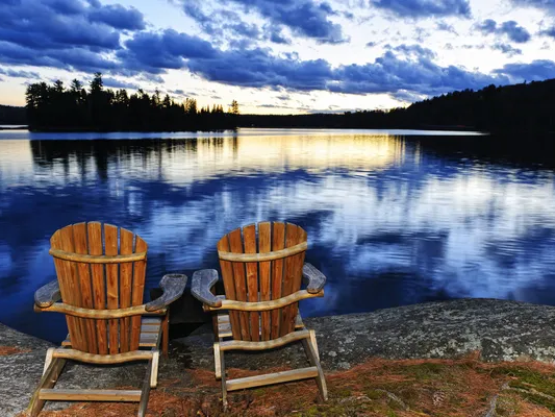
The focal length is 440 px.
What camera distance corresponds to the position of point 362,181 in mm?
31018

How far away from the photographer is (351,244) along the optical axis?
14585 millimetres

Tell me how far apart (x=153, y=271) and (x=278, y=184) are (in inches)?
738

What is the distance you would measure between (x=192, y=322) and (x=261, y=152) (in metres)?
57.8

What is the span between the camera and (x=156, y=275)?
11.2 meters

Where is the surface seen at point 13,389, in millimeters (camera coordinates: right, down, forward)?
(-2681, 1832, 4429)

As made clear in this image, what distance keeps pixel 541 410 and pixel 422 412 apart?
1027mm

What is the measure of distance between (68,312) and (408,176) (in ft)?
107

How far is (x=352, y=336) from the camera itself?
19.5ft

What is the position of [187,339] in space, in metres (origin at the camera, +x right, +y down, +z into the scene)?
(-1.34, 1.96, 6.60)

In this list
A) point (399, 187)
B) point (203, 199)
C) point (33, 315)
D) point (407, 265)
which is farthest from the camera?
point (399, 187)

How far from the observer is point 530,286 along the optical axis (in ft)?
36.6

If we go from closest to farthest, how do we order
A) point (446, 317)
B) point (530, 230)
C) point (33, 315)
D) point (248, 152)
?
1. point (446, 317)
2. point (33, 315)
3. point (530, 230)
4. point (248, 152)

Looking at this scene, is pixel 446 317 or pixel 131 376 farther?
pixel 446 317

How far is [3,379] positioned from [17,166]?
3960cm

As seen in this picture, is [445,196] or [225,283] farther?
[445,196]

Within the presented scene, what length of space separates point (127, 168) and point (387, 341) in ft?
116

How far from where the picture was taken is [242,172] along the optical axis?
36.8m

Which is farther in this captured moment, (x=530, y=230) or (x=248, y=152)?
(x=248, y=152)

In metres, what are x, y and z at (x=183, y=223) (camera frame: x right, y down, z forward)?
(-3.71, 0.60, 17.39)

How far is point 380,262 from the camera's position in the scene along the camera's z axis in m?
12.7

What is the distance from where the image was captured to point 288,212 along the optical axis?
66.3ft

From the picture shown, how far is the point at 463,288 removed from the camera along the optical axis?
11006 millimetres
